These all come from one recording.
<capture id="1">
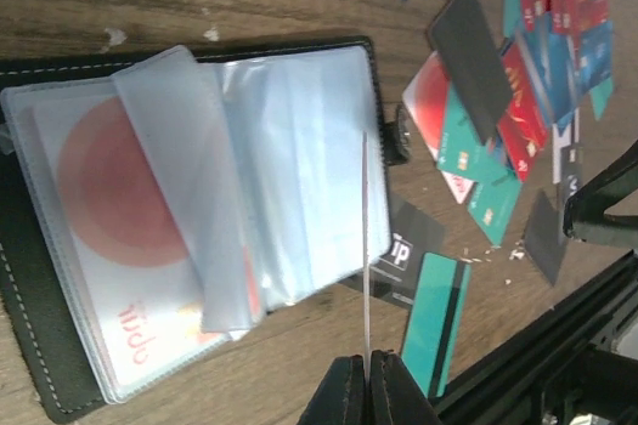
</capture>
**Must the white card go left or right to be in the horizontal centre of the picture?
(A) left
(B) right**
B

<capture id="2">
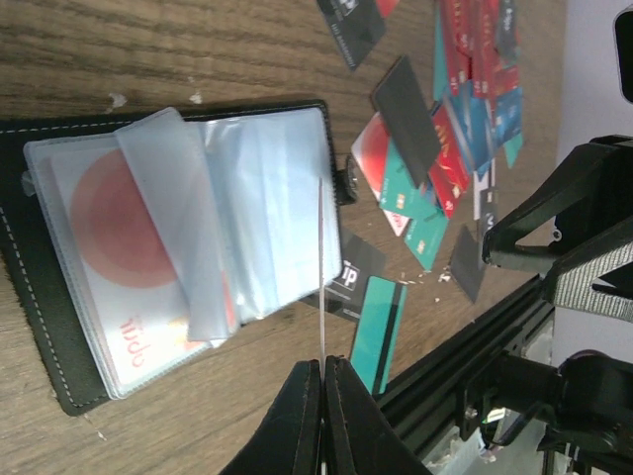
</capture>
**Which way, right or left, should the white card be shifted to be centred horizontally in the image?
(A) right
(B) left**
A

